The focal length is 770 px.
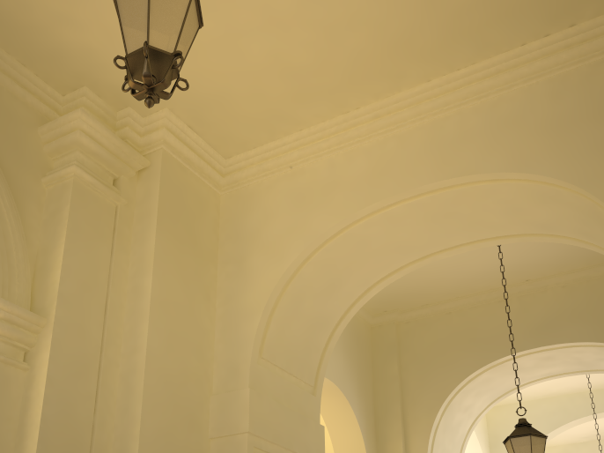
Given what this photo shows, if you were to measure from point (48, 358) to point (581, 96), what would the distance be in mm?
4961

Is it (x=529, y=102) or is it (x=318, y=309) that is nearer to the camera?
(x=529, y=102)

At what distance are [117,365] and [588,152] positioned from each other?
440 centimetres

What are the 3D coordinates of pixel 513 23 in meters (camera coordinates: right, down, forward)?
(1.80, -1.71, 6.87)

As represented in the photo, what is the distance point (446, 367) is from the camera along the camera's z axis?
36.6ft

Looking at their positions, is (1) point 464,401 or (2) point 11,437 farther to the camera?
(1) point 464,401

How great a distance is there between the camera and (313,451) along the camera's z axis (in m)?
7.86

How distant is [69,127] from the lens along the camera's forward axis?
715cm

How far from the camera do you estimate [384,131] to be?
25.2 feet

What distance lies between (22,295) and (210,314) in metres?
1.97

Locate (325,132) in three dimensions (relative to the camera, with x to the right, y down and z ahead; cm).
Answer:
(23, -93, 794)

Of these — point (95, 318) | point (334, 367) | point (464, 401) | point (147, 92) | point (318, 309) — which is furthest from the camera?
point (464, 401)

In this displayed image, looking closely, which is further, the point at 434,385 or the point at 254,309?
the point at 434,385

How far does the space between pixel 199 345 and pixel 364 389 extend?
4428mm

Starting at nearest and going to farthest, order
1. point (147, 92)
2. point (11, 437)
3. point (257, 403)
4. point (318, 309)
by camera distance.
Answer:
point (147, 92) < point (11, 437) < point (257, 403) < point (318, 309)

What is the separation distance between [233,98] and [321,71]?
908 mm

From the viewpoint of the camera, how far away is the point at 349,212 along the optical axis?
24.6 feet

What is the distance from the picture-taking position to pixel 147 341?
674cm

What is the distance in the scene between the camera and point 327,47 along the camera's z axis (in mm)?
7070

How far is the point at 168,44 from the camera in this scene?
3879mm

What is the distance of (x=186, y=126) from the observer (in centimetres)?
795

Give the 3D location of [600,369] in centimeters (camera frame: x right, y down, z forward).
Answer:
(439, 211, 1132)

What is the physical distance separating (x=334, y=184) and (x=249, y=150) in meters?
1.11
